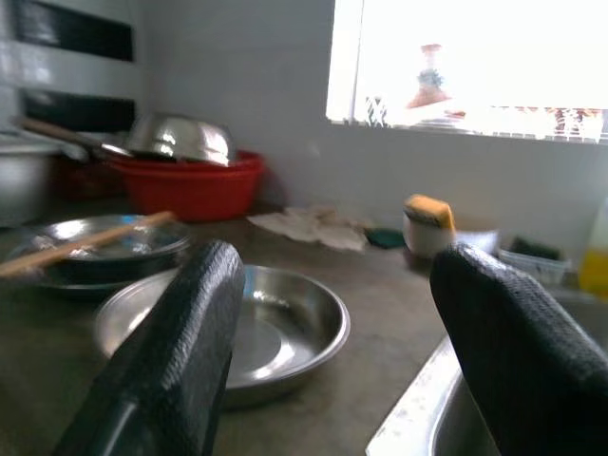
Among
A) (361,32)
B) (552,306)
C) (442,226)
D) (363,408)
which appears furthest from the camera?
(361,32)

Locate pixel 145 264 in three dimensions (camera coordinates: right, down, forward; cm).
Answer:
(-15.3, 4.0, 37.0)

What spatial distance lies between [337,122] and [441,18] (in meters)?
0.347

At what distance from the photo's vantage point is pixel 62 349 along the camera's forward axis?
0.970 feet

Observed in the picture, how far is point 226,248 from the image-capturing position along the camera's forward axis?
94 mm

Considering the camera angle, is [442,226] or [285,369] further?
[442,226]

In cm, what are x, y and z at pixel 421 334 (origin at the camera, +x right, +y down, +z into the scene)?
(10.8, 10.4, 35.9)

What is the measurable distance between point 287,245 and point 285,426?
14.26 inches

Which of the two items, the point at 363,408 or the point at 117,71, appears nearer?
the point at 363,408

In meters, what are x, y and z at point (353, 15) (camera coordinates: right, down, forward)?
(0.097, -0.417, 0.772)

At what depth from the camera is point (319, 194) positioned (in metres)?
0.791

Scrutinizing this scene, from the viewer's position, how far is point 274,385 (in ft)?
0.793

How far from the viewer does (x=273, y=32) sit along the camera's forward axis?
0.809 meters

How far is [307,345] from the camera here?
0.321m

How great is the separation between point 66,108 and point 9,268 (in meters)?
0.760

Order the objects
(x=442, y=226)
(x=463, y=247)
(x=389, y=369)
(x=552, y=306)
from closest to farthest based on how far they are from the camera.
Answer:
(x=552, y=306) → (x=463, y=247) → (x=389, y=369) → (x=442, y=226)

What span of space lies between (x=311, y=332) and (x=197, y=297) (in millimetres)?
278

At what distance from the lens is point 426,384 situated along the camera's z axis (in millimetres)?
288

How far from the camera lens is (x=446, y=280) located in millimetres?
94

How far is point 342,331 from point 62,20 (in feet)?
3.203

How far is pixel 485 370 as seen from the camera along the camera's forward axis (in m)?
0.076

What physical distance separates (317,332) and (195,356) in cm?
27.9

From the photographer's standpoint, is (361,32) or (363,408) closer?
(363,408)
